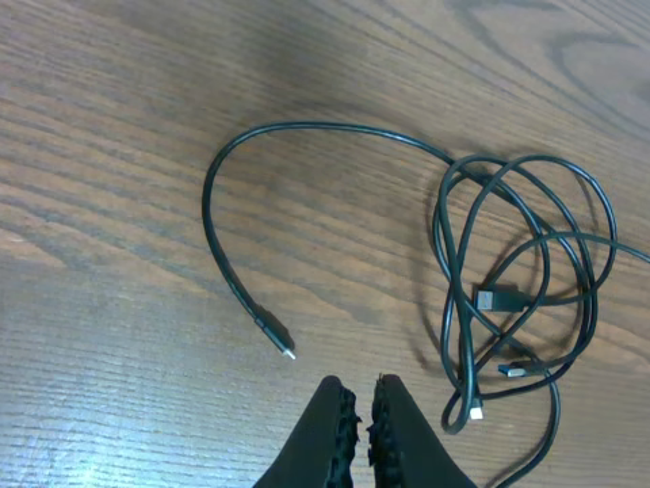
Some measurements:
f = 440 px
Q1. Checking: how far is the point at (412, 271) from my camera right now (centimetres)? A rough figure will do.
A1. The point at (412, 271) is at a depth of 29cm.

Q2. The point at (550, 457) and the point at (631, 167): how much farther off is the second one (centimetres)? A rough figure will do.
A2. The range offset of the point at (631, 167) beyond the point at (550, 457) is 5cm.

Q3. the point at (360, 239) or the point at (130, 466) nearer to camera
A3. Of the point at (130, 466) and the point at (360, 239), the one nearer the lens is the point at (130, 466).

